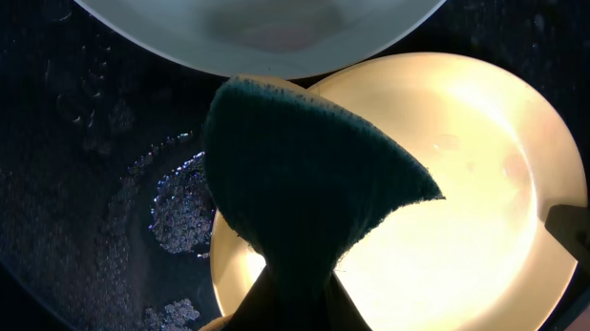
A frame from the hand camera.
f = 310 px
<question>Farther one, the spot at (282, 12) or the spot at (65, 278)?</question>
<answer>the spot at (65, 278)</answer>
<question>Need depth of the spot at (449, 48) from the camera.</question>
<answer>5.8 inches</answer>
<question>Quick one: depth of the spot at (71, 246)?</question>
<answer>5.9 inches</answer>
<question>Looking at this photo, what's the depth of the spot at (10, 281)?</question>
<answer>5.9 inches</answer>
<question>Depth reading at the spot at (66, 183)?</question>
<answer>5.6 inches</answer>
<question>If I'm looking through this camera, how far away is the spot at (174, 217)?</question>
<answer>6.0 inches</answer>
